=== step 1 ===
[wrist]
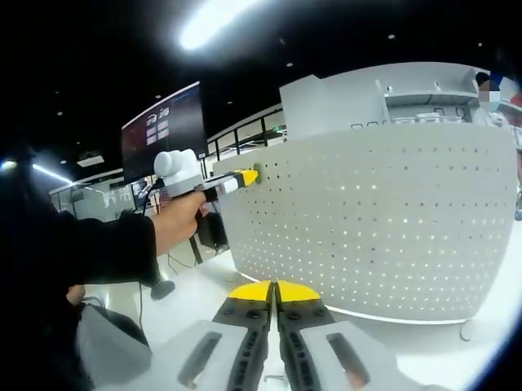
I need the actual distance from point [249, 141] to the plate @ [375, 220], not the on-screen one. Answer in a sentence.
Point [249, 141] and the plate @ [375, 220] sit about 4635 millimeters from each other.
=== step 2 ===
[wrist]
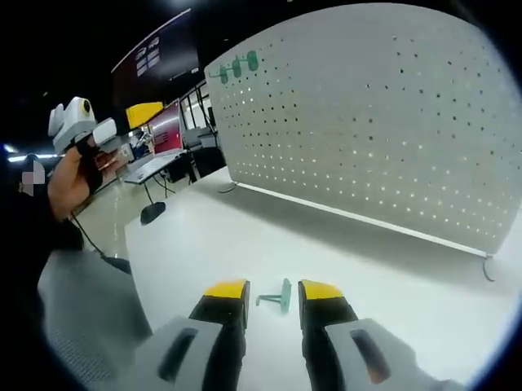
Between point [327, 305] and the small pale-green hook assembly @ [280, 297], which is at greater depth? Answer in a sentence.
Ranking point [327, 305] and the small pale-green hook assembly @ [280, 297] by depth, the farther comes out as the small pale-green hook assembly @ [280, 297].
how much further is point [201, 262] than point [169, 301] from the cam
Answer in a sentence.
The camera's distance to point [201, 262] is greater than its distance to point [169, 301] by 71 millimeters.
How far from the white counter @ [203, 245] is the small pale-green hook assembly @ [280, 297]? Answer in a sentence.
The real-world distance between the small pale-green hook assembly @ [280, 297] and the white counter @ [203, 245] is approximately 185 millimeters.
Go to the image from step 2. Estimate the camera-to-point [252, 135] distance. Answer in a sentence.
Seen from the camera, point [252, 135] lies at a depth of 367 millimeters.
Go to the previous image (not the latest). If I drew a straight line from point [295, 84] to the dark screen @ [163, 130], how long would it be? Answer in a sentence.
The distance separating point [295, 84] and the dark screen @ [163, 130] is roughly 2823 millimeters.
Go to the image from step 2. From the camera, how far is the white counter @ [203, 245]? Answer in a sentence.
The white counter @ [203, 245] is at a depth of 310 millimeters.
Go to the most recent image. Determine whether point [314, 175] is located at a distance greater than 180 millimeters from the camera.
yes
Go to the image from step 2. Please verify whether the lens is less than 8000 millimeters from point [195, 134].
yes
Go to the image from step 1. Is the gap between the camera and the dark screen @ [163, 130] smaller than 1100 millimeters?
yes
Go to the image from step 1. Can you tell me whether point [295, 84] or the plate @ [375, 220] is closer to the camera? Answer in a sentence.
Point [295, 84] and the plate @ [375, 220] differ in depth, and the closer of them is the plate @ [375, 220].
